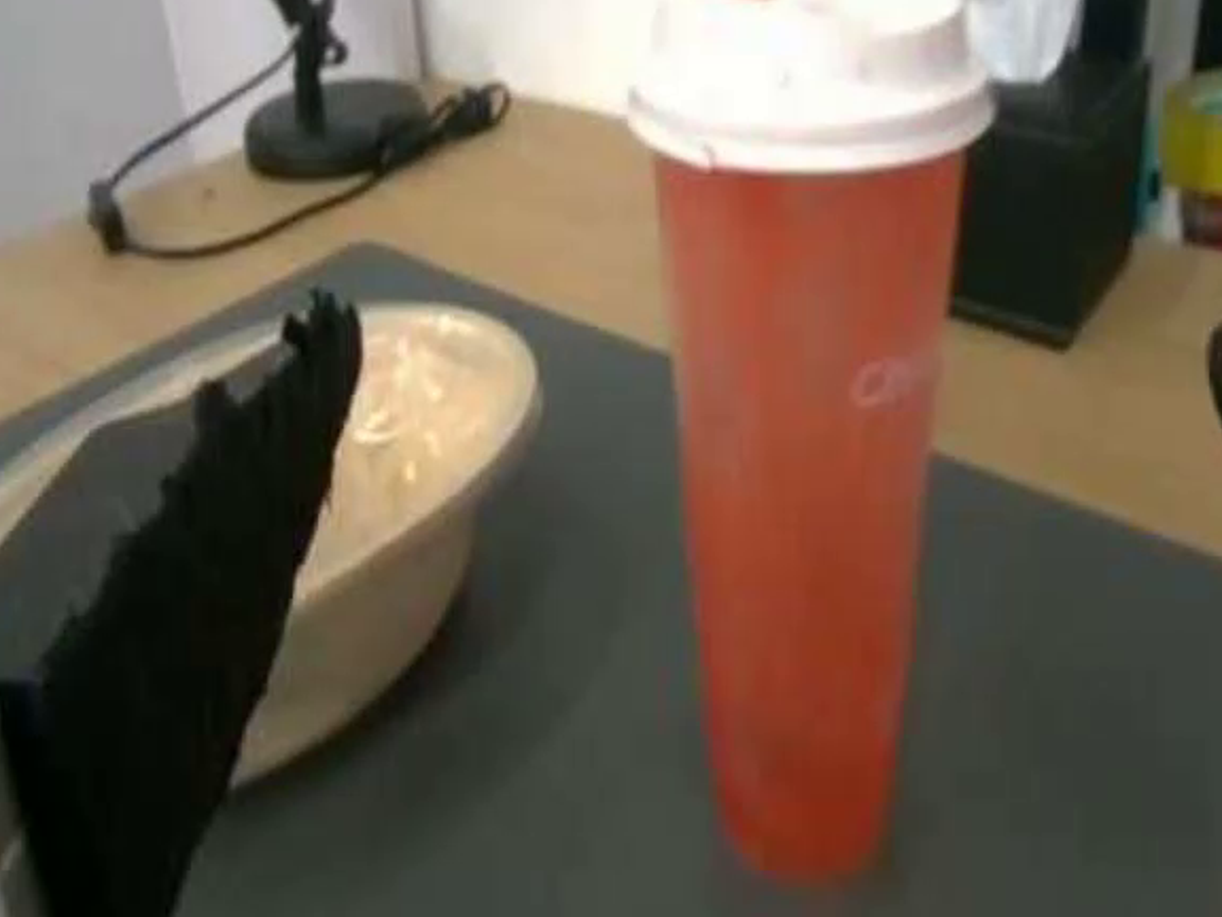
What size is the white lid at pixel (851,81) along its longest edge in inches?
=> I'd put the white lid at pixel (851,81) at 3.0 in.
